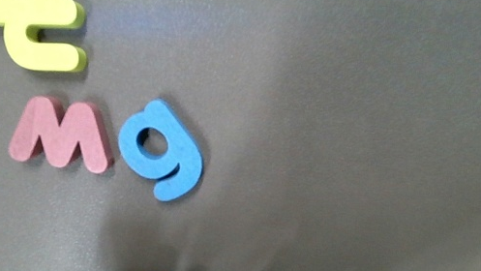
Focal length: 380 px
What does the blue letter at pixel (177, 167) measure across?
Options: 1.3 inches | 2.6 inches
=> 1.3 inches
